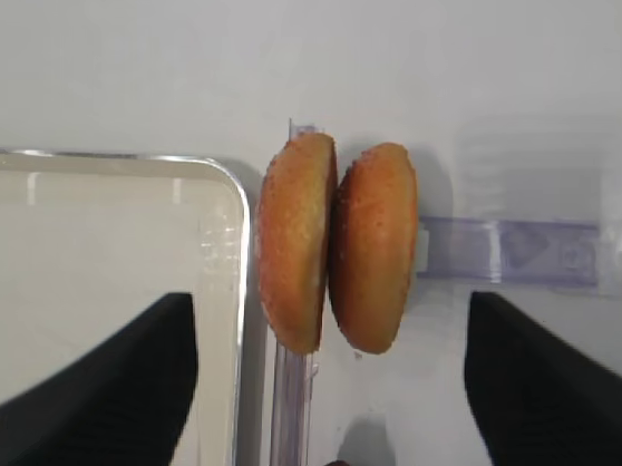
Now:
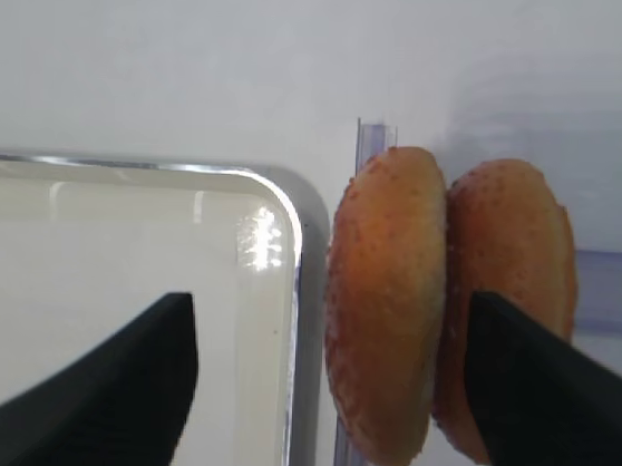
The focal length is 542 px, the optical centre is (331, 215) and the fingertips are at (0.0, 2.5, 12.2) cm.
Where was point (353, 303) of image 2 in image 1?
[269, 228]
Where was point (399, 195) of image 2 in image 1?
[299, 158]
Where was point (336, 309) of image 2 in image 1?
[260, 237]
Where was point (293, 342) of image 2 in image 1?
[243, 292]
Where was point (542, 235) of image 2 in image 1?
[396, 186]
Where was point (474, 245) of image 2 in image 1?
[355, 195]
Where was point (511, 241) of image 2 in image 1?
[376, 190]
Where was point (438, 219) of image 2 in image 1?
[323, 172]
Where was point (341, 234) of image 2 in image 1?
[264, 187]
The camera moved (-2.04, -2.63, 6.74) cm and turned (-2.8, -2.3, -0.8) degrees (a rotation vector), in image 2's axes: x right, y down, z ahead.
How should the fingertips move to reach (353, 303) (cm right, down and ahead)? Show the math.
Same point in image 1: (269, 228)
Lens distortion: small
Corrected for the turn = (269, 228) rotated by (2.8, 2.3, 0.8) degrees = (291, 201)
Shift in y = 201 − 303 = -102 px
Pixels from centre = 201 − 215 = -14 px
Depth = (focal length × move down − pixels from centre × move ahead) ÷ shift = (542 × (-2.63) − (-14) × 6.74) ÷ (-102) = (-1425.46 − (-94.36)) ÷ (-102) = -1331.1 ÷ (-102) = 13.0 cm
Right of the camera = (x − centre x) × depth ÷ focal length = (353 − 331) × 13.0 ÷ 542 = 0.5 cm
Down from the camera = (y − centre y) × depth ÷ focal length = (303 − 215) × 13.0 ÷ 542 = 2.1 cm
Offset = (right, down, depth) − fingertips = (0.5, 2.1, 13.0) − (0.0, 2.5, 12.2) = (0.5, -0.4, 0.8) cm
If I closed now, would that point be between the fingertips? maybe
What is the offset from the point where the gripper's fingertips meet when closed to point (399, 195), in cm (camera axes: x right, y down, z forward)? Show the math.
Same point in image 1: (299, 158)
Lens distortion: small
Corrected for the turn = (299, 158) rotated by (2.8, 2.3, 0.8) degrees = (322, 131)
Shift in x = 322 − 399 = -77 px
Pixels from centre = 322 − 331 = -9 px
Depth = (focal length × move right − pixels from centre × move ahead) ÷ shift = (542 × (-2.04) − (-9) × 6.74) ÷ (-77) = (-1105.68 − (-60.66)) ÷ (-77) = -1045.02 ÷ (-77) = 13.6 cm
Right of the camera = (x − centre x) × depth ÷ focal length = (399 − 331) × 13.6 ÷ 542 = 1.7 cm
Down from the camera = (y − centre y) × depth ÷ focal length = (195 − 215) × 13.6 ÷ 542 = -0.5 cm
Offset = (right, down, depth) − fingertips = (1.7, -0.5, 13.6) − (0.0, 2.5, 12.2) = (1.7, -3.0, 1.4) cm
If I closed now, would that point be between the fingertips? no
